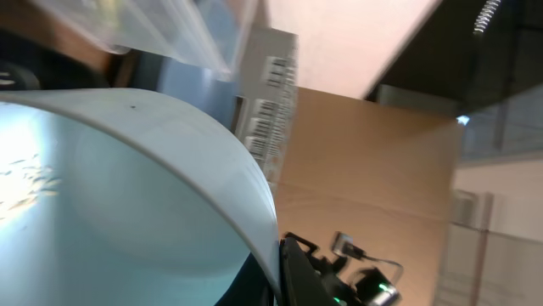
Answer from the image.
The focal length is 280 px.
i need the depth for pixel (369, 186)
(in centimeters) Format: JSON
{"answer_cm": 109.8}
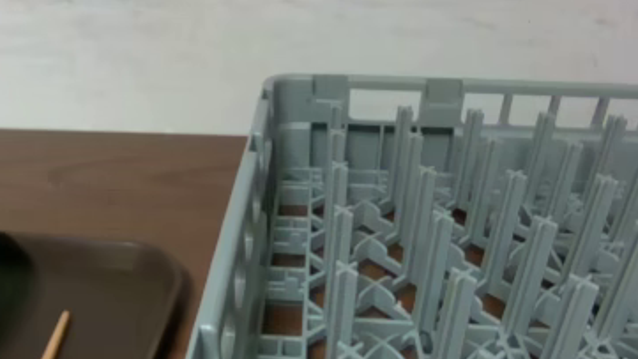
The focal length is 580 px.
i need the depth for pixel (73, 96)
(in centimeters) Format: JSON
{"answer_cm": 58.0}
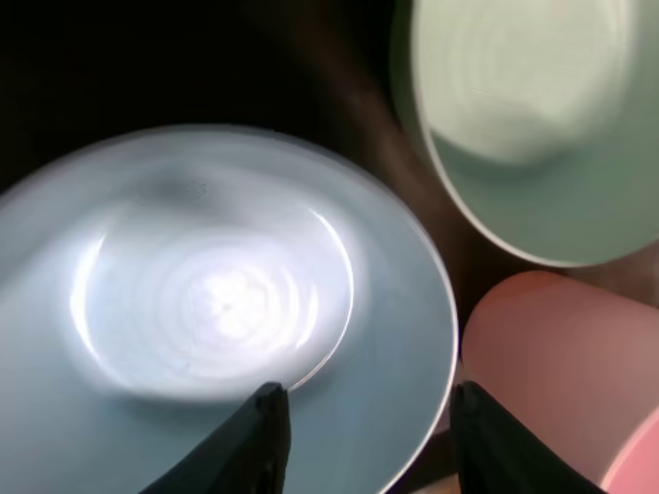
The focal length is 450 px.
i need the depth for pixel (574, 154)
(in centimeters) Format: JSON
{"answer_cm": 15.3}
